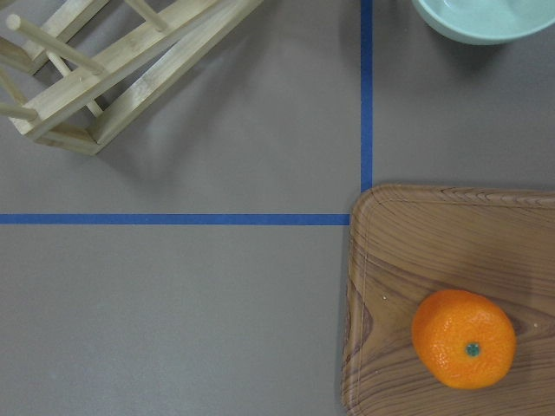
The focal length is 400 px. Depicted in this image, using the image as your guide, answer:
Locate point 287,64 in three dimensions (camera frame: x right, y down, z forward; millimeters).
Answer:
(9, -130, 361)

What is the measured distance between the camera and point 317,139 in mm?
358

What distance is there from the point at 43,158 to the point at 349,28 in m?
0.313

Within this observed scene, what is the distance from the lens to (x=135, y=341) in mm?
384

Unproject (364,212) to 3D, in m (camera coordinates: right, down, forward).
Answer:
(0.074, 0.002, 0.342)

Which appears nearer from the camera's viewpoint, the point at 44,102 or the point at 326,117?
the point at 44,102

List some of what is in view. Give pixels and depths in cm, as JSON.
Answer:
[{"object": "bamboo rack", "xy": [104, 61], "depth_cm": 29.7}]

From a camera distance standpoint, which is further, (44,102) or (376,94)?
(376,94)

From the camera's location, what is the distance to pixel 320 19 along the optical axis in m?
0.356

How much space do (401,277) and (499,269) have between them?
0.257 ft

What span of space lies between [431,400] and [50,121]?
371 millimetres

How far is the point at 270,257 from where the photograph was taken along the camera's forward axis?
36.6cm

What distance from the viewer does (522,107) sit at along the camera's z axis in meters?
0.336

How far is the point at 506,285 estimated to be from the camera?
329mm

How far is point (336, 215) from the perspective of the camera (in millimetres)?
358

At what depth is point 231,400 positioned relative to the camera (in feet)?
1.221

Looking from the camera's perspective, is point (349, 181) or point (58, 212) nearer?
point (349, 181)

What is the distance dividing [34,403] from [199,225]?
0.810 ft
